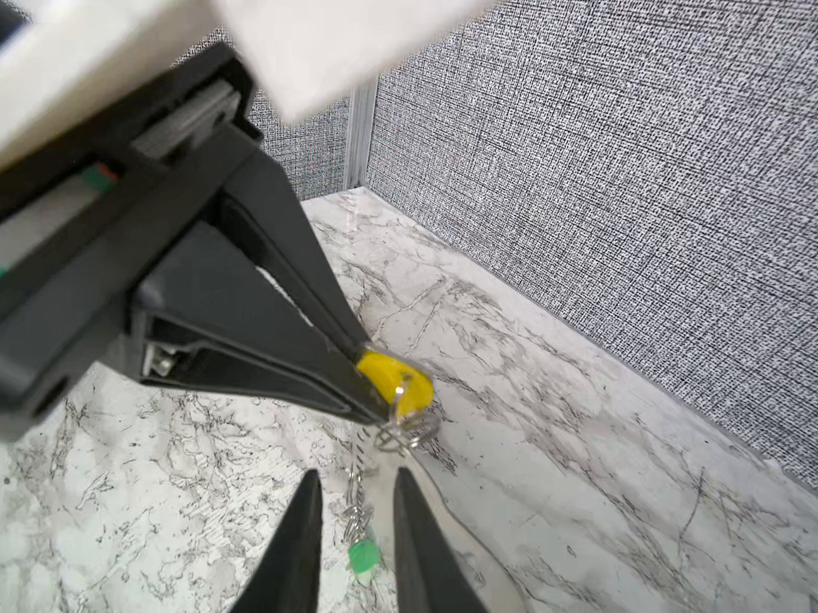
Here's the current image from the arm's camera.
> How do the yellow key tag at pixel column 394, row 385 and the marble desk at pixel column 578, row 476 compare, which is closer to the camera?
yellow key tag
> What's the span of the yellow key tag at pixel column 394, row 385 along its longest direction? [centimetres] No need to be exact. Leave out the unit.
2
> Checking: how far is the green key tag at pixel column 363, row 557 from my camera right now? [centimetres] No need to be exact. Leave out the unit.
29
